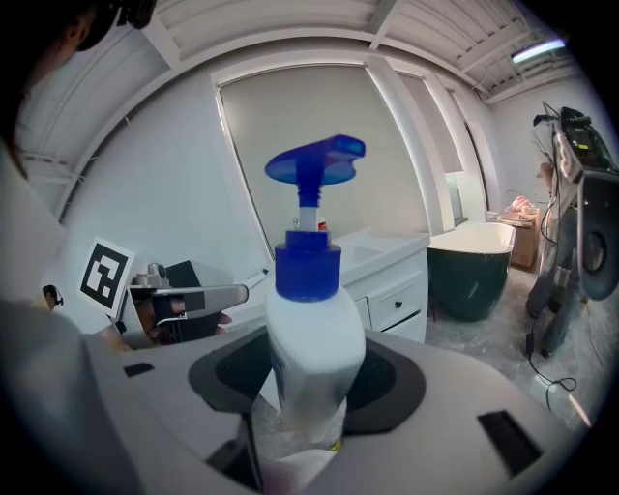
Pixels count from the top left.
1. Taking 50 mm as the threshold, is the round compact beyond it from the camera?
Not in this picture.
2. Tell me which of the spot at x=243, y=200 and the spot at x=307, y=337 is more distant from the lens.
spot at x=243, y=200
